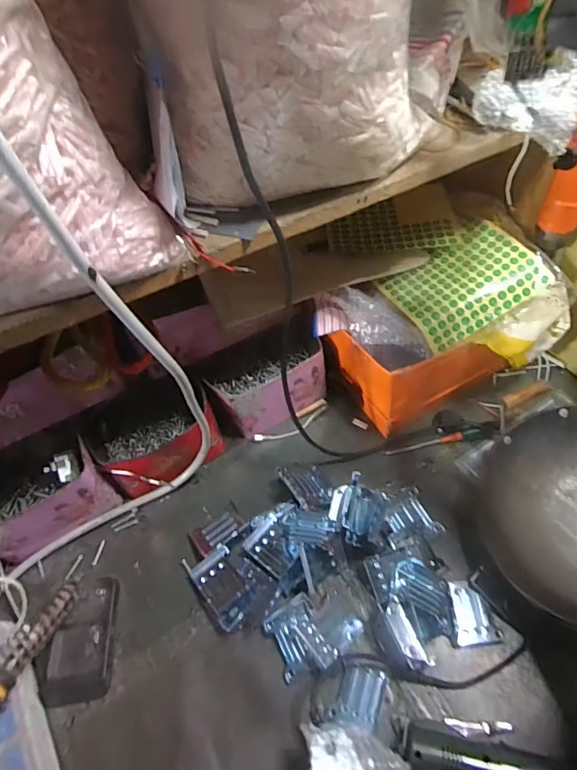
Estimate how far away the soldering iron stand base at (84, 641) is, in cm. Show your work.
Opposite edges: (96, 578), (84, 703)
Physical size ≈ 12.6 cm
Size in the image = √((96 - 84)² + (703 - 578)²) = 126 px
Focal length ≈ 470 px
Depth = focal length × physical size / size in the image = 470 × 12.6 / 126 = 47.0 cm
